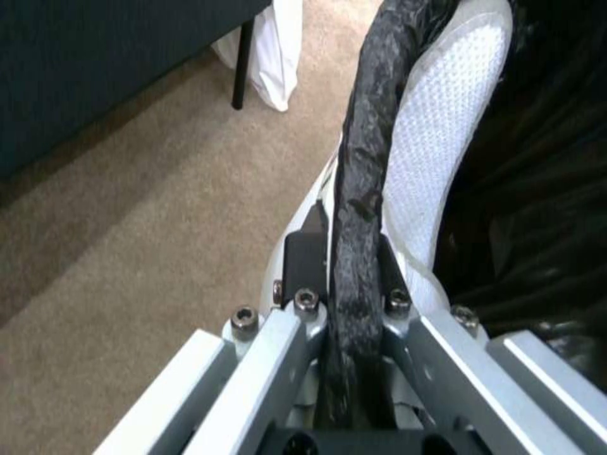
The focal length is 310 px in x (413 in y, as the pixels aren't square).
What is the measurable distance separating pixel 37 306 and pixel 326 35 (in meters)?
0.929

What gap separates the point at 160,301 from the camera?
1.583ft

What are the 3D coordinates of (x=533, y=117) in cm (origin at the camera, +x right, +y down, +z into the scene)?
(14.9, -5.3, 19.7)

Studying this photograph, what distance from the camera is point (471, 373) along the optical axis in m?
0.070

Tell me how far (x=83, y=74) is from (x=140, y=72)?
79 millimetres

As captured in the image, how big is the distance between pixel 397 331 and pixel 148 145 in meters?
0.621

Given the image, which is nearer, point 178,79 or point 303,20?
point 178,79

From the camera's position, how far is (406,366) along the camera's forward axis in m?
0.093

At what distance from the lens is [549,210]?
209 mm

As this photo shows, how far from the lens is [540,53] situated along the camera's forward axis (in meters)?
0.175

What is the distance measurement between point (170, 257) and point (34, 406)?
21.9cm

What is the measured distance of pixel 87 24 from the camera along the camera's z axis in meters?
0.322

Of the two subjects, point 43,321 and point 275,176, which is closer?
point 43,321

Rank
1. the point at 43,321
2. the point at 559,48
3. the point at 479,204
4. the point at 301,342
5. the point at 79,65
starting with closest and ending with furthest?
the point at 301,342 → the point at 559,48 → the point at 479,204 → the point at 79,65 → the point at 43,321

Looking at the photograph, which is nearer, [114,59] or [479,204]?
[479,204]

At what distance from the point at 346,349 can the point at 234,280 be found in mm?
471

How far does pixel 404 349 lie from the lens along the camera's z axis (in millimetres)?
94

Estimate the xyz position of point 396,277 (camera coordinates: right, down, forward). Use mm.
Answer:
(33, 13, 107)

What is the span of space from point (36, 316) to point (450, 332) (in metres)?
0.532

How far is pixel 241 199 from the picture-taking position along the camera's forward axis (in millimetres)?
619

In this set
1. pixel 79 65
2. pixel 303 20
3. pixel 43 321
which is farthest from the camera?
pixel 303 20

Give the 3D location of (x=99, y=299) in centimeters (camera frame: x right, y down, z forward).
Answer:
(-30.1, 8.1, 45.4)

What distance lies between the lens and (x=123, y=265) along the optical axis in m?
0.487
